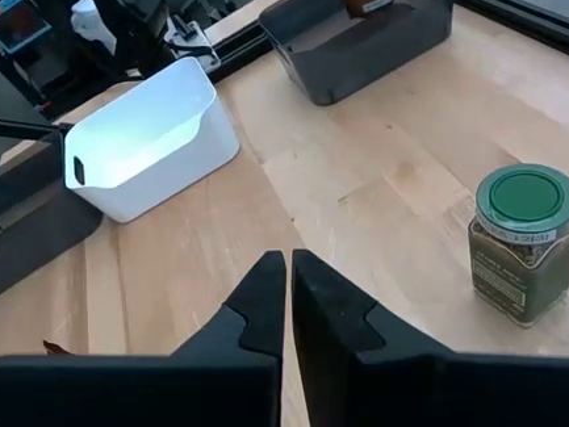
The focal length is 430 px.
how far is the green-lidded jar seen at 527,225 off the gripper centerline, left or right? (Unit: cm)
12.6 right
How far is it, along the gripper's heading, from the fingertips to the green-lidded jar seen at 527,225? (Unit: cm)
9.0
